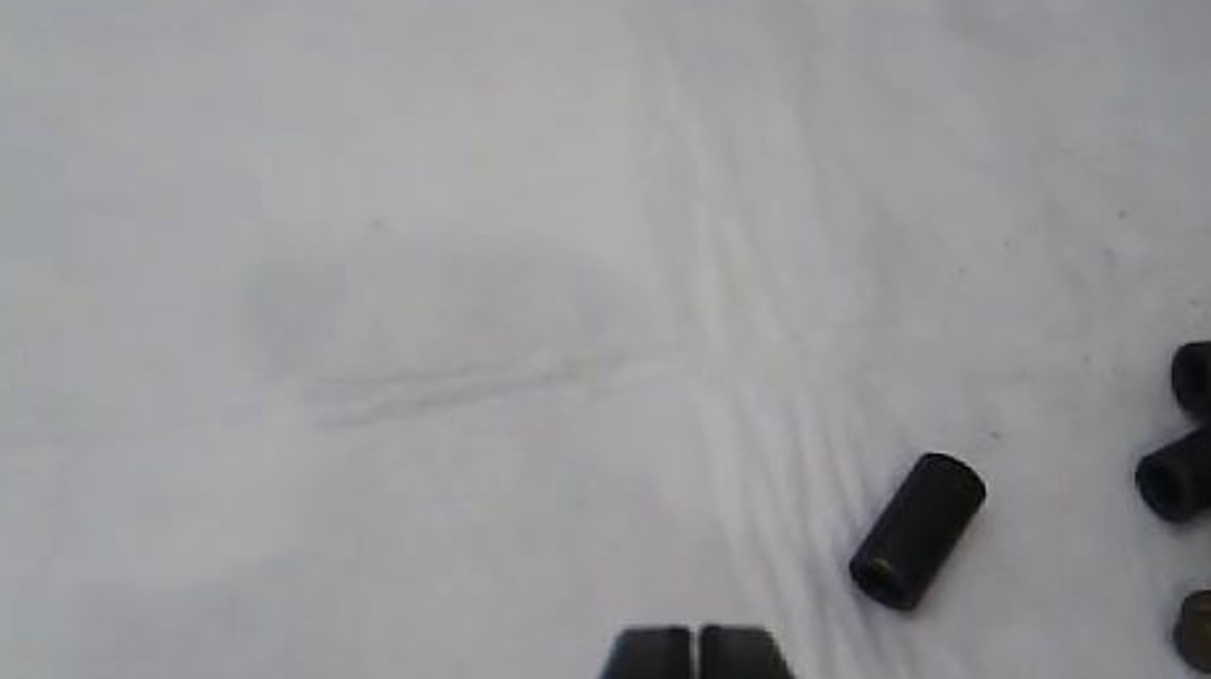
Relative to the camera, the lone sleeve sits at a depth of 28.5 centimeters.
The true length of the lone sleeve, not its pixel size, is 3.6 centimeters.
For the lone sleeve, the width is 1.7 centimeters.
